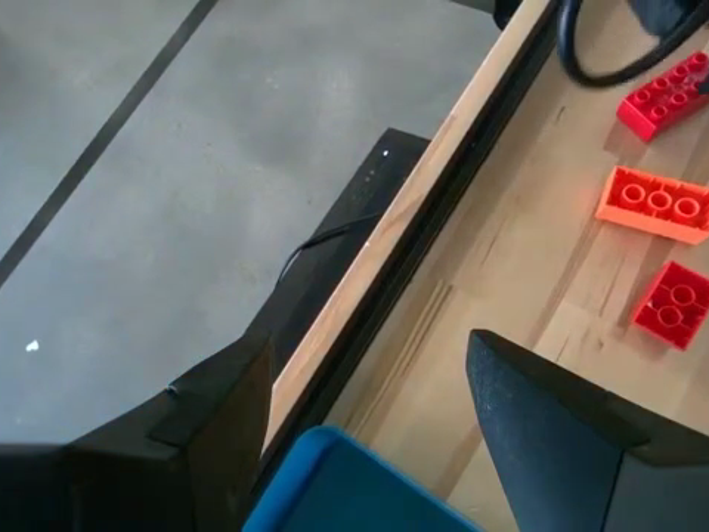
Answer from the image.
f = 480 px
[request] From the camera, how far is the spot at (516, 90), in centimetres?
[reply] 37.7 centimetres
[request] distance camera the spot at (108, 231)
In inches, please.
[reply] 59.3 inches
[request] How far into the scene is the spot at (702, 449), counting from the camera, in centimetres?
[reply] 6.1 centimetres
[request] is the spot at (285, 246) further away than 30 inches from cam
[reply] Yes
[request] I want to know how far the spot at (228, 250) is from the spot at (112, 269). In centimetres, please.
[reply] 38.9 centimetres
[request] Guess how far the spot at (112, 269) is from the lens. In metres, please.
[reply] 1.460 metres
